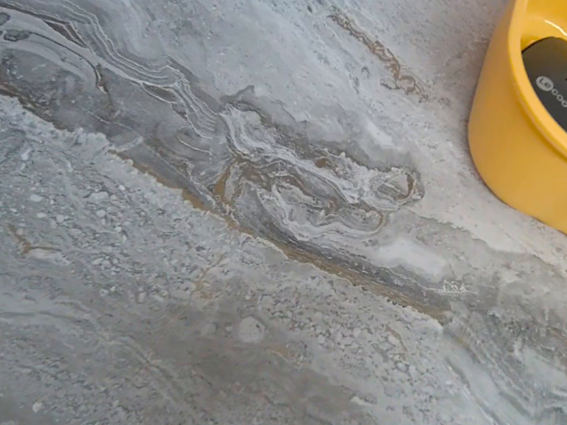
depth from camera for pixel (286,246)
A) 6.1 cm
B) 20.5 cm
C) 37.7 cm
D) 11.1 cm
B) 20.5 cm
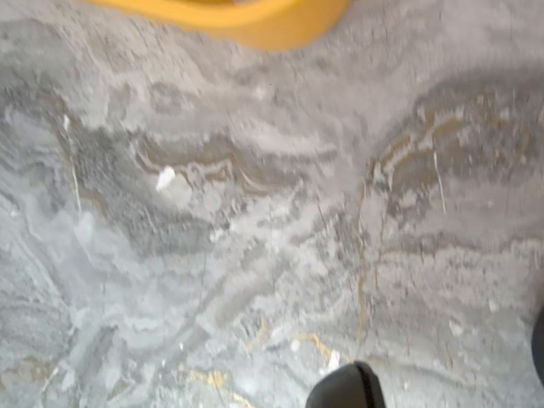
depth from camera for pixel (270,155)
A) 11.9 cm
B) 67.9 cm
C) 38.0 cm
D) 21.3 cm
D) 21.3 cm
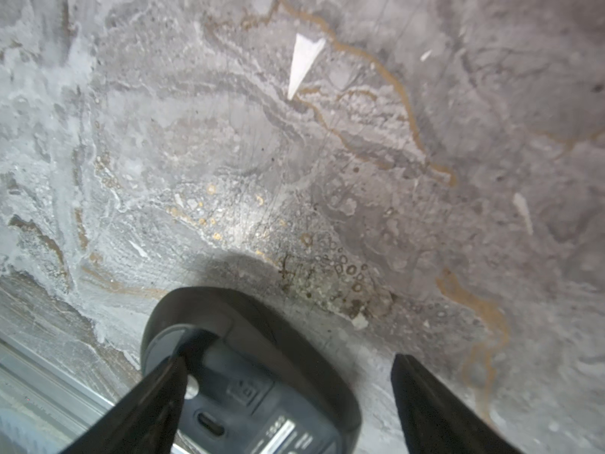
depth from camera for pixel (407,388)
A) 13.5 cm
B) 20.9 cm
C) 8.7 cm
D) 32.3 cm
C) 8.7 cm
